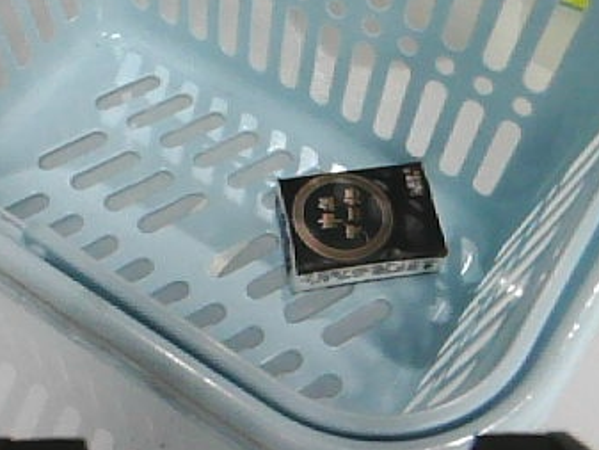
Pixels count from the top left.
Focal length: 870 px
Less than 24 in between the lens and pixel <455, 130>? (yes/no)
yes

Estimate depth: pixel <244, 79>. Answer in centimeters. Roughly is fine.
About 47 cm from the camera.

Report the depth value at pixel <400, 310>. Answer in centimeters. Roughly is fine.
Roughly 42 cm.

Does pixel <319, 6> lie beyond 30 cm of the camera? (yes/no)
yes

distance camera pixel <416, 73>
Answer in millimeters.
About 403 mm from the camera.

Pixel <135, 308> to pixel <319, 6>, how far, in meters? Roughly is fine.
Around 0.22 m, point to point.

